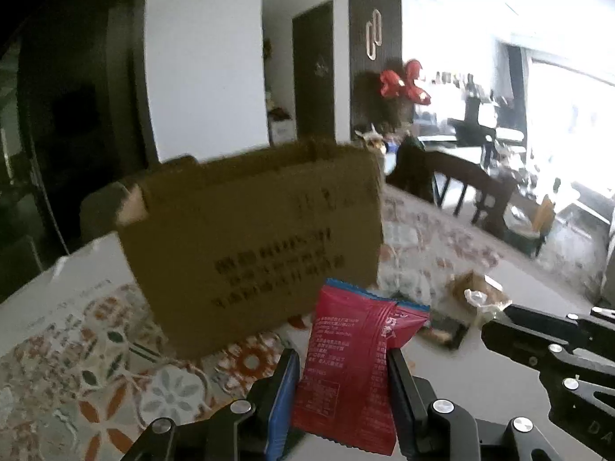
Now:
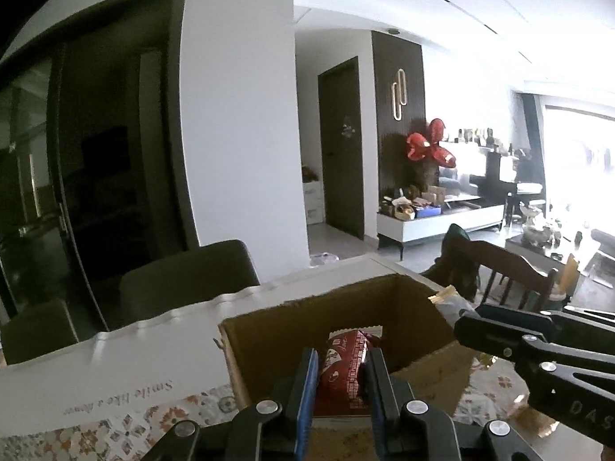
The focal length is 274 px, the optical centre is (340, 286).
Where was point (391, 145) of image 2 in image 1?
[363, 82]
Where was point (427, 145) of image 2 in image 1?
[401, 84]
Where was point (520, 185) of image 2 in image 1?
[500, 130]
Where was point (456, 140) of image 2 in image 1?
[433, 82]
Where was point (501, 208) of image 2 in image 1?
[478, 150]
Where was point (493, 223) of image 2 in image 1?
hidden
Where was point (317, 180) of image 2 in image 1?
[290, 119]
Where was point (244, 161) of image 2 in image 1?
[207, 95]
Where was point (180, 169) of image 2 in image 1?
[144, 108]
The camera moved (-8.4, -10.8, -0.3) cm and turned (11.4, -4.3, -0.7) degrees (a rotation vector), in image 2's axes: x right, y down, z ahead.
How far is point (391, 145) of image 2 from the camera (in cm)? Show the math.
In image 1: (363, 82)
Lens distortion: too large to triangulate
Estimated depth ~ 241.2 cm
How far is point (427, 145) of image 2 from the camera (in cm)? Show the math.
In image 1: (401, 84)
Lens distortion: too large to triangulate
Estimated depth ~ 243.9 cm
